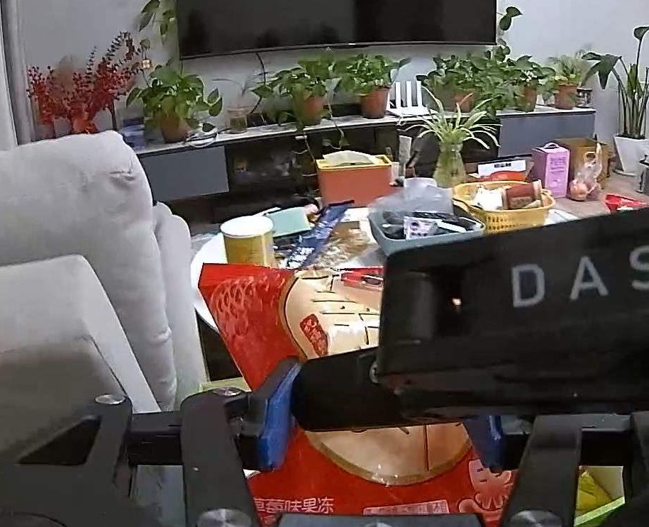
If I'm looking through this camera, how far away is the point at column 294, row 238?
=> 100.5 cm
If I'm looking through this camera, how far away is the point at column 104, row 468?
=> 7.5 cm
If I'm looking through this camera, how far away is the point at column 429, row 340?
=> 7.3 cm
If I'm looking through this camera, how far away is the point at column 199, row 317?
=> 84.9 cm
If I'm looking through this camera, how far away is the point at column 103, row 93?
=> 209.7 cm
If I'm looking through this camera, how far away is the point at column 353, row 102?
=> 245.0 cm
